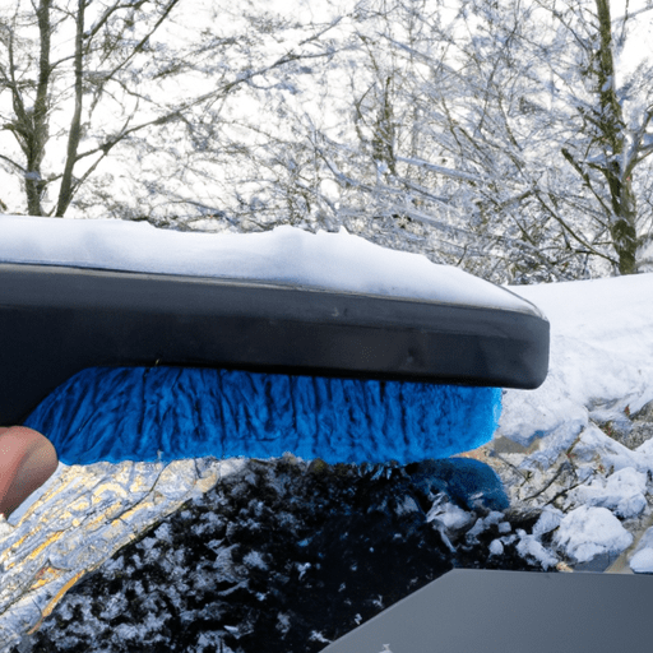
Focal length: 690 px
[request] How far is the snow pile at pixel (591, 533) from me, looking through this camera?
[reply] Somewhere near 73.3 centimeters.
